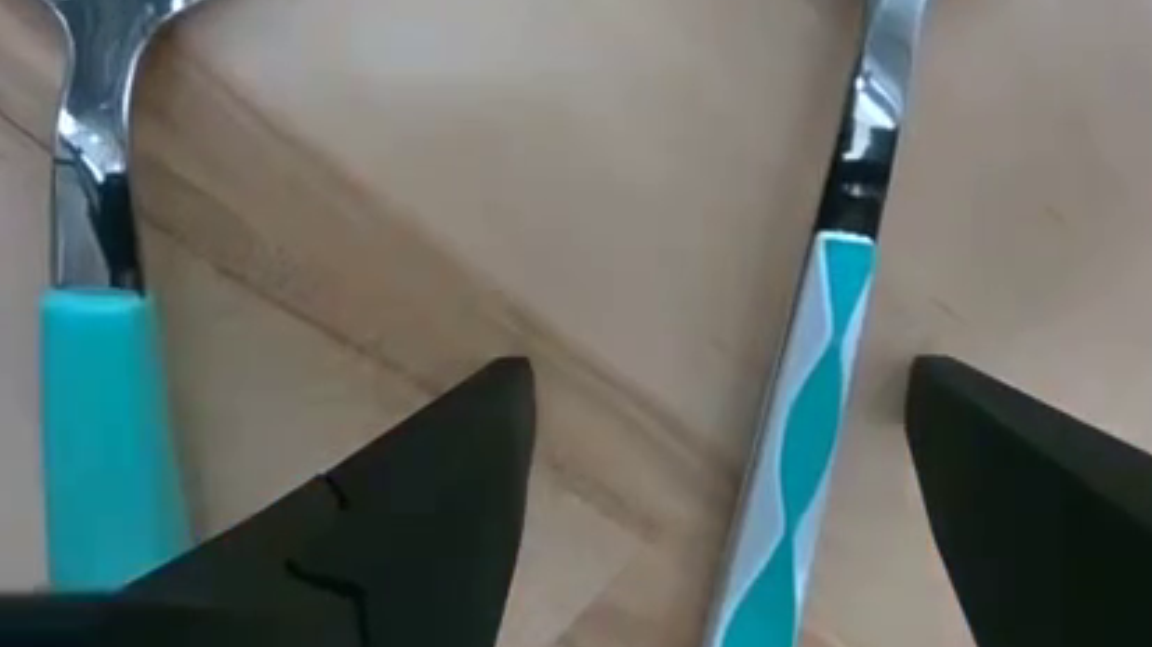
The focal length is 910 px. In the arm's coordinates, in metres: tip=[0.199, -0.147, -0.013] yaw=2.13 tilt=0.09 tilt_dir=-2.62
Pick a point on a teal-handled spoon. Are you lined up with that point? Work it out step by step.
Teal-handled spoon: pixel (104, 90)
Going straight down, the gripper lands at: (744, 409)
Gap right in the image ≈ -0.068 m
Gap up in the image ≈ 0.038 m
Image right, in the arm's axes = (cos(yaw), sin(yaw)) = (cos(2.13), sin(2.13)) = (-0.531, 0.848)
Image up, in the arm's axes = (-sin(yaw), cos(yaw)) = (-0.848, -0.531)
Move = gap right × image right + gap up × image up = -0.068 × (-0.531, 0.848) + 0.038 × (-0.848, -0.531) = (0.004, -0.078) m
Target = tip + move = (0.199, -0.147) + (0.004, -0.078) = (0.203, -0.225) m
Length of the move = √(0.004² + (-0.078)²) = 0.078 m
Lined up (within 0.02 m)? 0.078 ≥ 0.02, so no
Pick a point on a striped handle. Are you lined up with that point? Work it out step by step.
Striped handle: pixel (840, 316)
Going straight down, the gripper lands at: (744, 409)
Gap right in the image ≈ 0.009 m
Gap up in the image ≈ 0.014 m
Image right, in the arm's axes = (cos(yaw), sin(yaw)) = (cos(2.13), sin(2.13)) = (-0.531, 0.848)
Image up, in the arm's axes = (-sin(yaw), cos(yaw)) = (-0.848, -0.531)
Move = gap right × image right + gap up × image up = 0.009 × (-0.531, 0.848) + 0.014 × (-0.848, -0.531) = (-0.017, 0.000) m
Target = tip + move = (0.199, -0.147) + (-0.017, 0.000) = (0.182, -0.147) m
Length of the move = √((-0.017)² + 0.000²) = 0.017 m
Lined up (within 0.02 m)? 0.017 < 0.02, so yes
